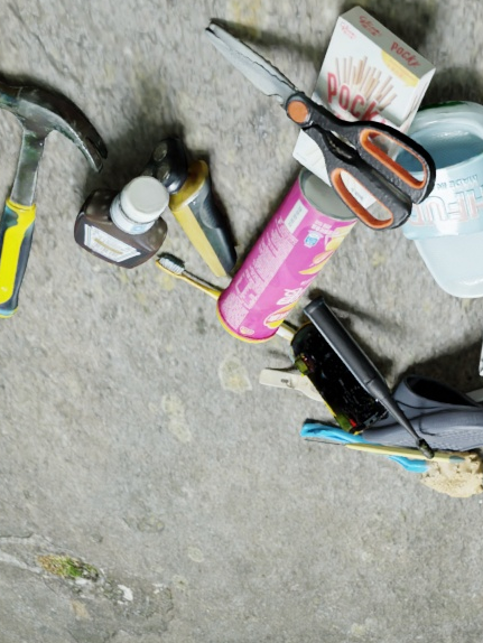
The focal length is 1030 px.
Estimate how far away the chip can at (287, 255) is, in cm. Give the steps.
Opposite edges: (333, 189), (228, 332)
True span across the view ≈ 17.3 cm
Apparent span = √((333 - 228)² + (332 - 189)²) = 177 px
Depth = focal length · true span / apparent span = 1030 · 17.3 / 177 = 100.7 cm
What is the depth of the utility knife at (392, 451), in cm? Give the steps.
Opposite edges: (306, 439), (477, 455)
True span across the view ≈ 20.9 cm
Apparent span = √((477 - 306)² + (455 - 439)²) = 172 px
Depth = focal length · true span / apparent span = 1030 · 20.9 / 172 = 125.2 cm
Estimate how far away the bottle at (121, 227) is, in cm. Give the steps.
Opposite edges: (74, 225), (167, 225)
True span across the view ≈ 8.5 cm
Apparent span = 167 - 74 = 93 px
Depth = focal length · true span / apparent span = 1030 · 8.5 / 93 = 94.1 cm
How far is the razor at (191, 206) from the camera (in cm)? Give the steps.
Opposite edges: (154, 147), (235, 266)
True span across the view ≈ 13.8 cm
Apparent span = √((235 - 154)² + (266 - 147)²) = 144 px
Depth = focal length · true span / apparent span = 1030 · 13.8 / 144 = 98.7 cm
